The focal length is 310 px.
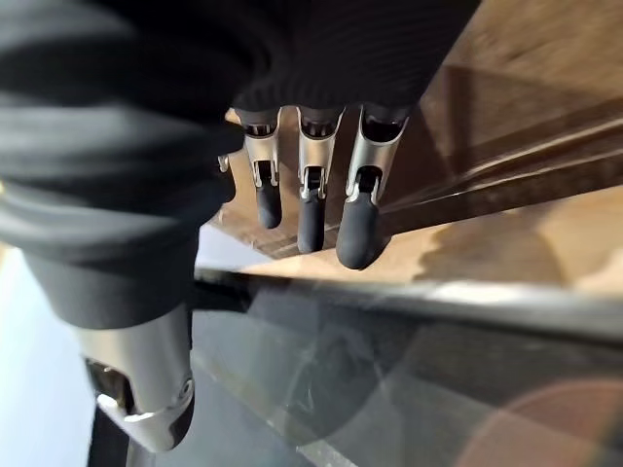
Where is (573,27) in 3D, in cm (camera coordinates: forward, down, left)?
(7.1, -5.2, -6.6)

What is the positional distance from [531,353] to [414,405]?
1.34 inches

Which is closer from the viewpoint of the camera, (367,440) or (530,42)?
(530,42)

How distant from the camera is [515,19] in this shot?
7.4cm

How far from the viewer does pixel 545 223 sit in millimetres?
91

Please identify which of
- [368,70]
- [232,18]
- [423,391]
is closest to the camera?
[232,18]

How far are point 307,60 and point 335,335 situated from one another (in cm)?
9.2

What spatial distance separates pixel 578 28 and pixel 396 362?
0.098 metres

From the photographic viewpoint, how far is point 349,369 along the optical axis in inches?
4.37

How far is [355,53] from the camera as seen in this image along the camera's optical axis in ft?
0.201

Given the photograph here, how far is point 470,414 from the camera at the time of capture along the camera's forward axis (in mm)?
79

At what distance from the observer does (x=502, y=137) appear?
0.336 feet

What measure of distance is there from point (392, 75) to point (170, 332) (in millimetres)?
75

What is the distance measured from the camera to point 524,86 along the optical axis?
0.087 metres

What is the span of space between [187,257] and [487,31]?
0.301 ft

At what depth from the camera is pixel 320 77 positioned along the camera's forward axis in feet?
0.224

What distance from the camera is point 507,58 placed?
0.270ft

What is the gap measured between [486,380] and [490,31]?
89mm

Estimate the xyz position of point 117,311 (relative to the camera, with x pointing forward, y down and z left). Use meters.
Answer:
(0.057, 0.012, 0.033)

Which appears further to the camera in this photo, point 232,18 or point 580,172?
point 580,172

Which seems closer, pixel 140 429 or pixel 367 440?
pixel 140 429

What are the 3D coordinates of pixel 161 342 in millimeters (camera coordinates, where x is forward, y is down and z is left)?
(66, 20, 29)

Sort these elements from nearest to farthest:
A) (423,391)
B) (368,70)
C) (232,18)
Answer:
(232,18)
(368,70)
(423,391)
